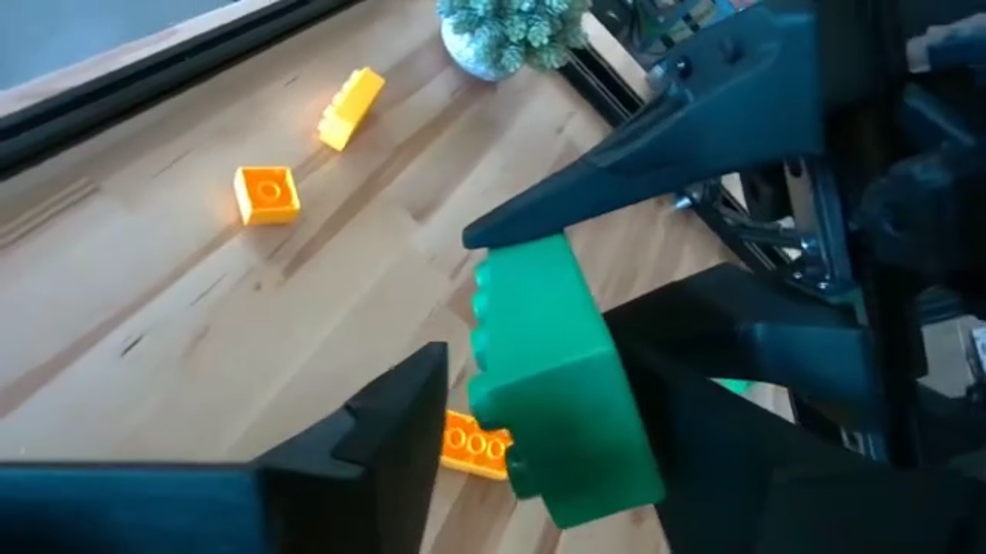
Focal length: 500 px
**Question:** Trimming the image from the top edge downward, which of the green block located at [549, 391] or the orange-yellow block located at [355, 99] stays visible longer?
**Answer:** the green block

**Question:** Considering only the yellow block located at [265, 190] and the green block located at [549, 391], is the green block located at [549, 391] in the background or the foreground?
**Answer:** the foreground

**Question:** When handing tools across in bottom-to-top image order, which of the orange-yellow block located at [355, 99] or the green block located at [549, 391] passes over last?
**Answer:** the orange-yellow block

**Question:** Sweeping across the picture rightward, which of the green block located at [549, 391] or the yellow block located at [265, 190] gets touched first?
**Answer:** the yellow block

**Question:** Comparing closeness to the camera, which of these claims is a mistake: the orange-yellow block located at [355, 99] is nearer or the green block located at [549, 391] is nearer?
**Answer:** the orange-yellow block is nearer

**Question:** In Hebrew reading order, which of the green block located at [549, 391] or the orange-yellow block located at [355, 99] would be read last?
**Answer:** the orange-yellow block

